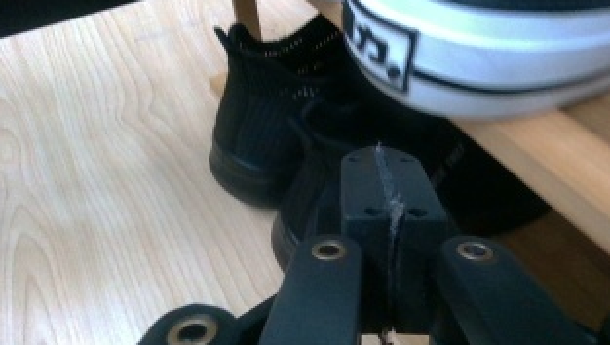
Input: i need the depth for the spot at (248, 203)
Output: 30.2cm
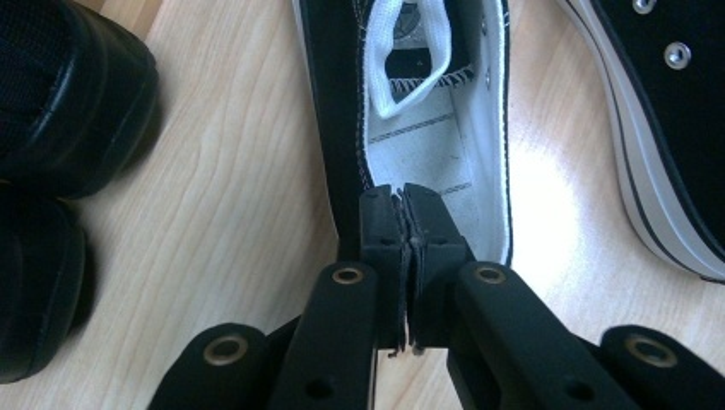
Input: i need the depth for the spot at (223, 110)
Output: 18.6cm
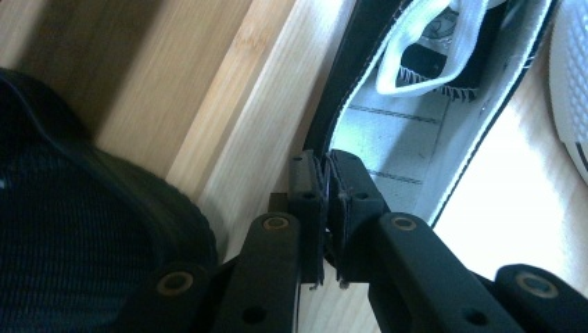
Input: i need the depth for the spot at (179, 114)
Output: 18.5cm
